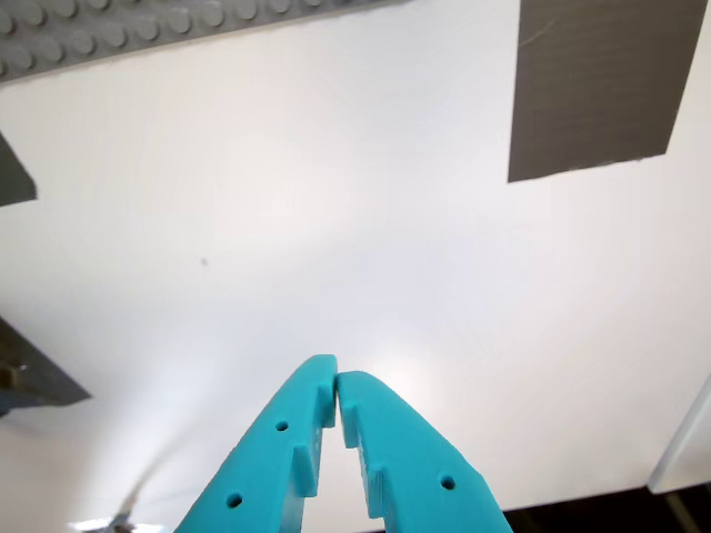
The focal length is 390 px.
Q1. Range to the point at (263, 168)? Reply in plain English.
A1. Its depth is about 10.7 centimeters.

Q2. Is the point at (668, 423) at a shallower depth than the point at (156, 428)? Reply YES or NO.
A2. NO

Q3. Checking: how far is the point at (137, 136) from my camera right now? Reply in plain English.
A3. I'd estimate 10.0 centimeters.

